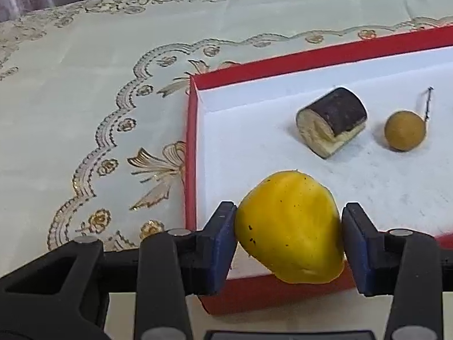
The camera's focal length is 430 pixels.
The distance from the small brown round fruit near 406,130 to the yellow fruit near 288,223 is 0.159 metres.
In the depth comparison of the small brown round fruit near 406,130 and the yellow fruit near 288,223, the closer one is the yellow fruit.
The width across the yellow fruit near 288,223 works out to 0.040 metres.
